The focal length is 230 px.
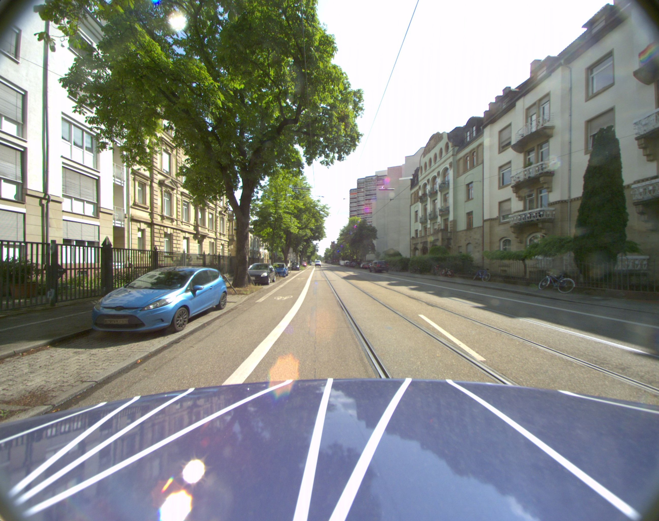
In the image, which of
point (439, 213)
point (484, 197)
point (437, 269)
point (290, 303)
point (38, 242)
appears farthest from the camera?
point (439, 213)

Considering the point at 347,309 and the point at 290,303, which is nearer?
the point at 347,309

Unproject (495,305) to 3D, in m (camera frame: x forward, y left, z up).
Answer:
(8.65, -6.17, -1.60)

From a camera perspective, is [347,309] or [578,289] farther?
[578,289]

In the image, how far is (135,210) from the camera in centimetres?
1793

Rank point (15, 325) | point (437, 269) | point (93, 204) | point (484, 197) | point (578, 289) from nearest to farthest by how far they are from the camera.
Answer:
point (15, 325), point (578, 289), point (93, 204), point (437, 269), point (484, 197)

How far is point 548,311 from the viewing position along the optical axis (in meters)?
7.71

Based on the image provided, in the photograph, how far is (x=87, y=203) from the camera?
14268 millimetres

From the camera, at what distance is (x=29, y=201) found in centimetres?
1125

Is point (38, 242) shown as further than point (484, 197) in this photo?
No

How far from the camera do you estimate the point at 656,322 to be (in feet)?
21.4

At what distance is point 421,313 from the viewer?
24.1 ft

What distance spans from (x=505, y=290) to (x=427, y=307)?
289 inches

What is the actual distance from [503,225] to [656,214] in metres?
10.6

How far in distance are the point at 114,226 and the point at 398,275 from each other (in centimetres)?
2544

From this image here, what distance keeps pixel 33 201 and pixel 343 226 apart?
67591 millimetres

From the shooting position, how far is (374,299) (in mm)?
9853

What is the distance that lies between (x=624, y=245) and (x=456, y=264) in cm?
1320

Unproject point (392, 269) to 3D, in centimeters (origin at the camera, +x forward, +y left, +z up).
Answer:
(3703, -981, -96)

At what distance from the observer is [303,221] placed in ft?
90.7

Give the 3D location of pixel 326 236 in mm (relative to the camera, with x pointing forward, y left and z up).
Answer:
(55191, 926, 6322)

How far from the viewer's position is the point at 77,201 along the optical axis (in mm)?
13719

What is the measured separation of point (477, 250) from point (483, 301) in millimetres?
19633
